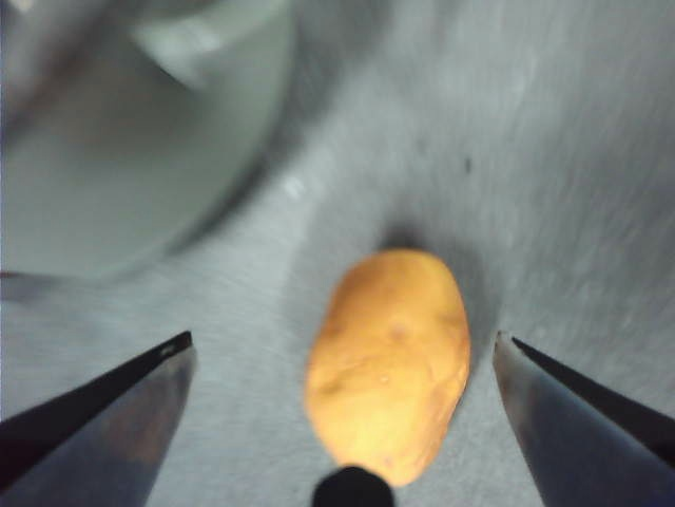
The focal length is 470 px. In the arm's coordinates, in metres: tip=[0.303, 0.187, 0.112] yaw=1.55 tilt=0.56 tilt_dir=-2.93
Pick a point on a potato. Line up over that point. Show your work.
Potato: pixel (387, 367)
Where the gripper would land: (359, 341)
Error right in the picture ≈ 0.010 m
Error up in the picture ≈ -0.008 m
Picture right, in the arm's axes = (cos(yaw), sin(yaw)) = (cos(1.55), sin(1.55)) = (0.021, 1.000)
Picture up, in the arm's axes = (-sin(yaw), cos(yaw)) = (-1.000, 0.021)
Move = error right · picture right + error up · picture up = 0.010 · (0.021, 1.000) + (-0.008) · (-1.000, 0.021) = (0.008, 0.010) m
Goal = tip + move = (0.303, 0.187) + (0.008, 0.010) = (0.311, 0.197) m
Length of the move = √(0.008² + 0.010²) = 0.013 m
Already lined up (within 0.02 m)? 0.013 < 0.02, so yes
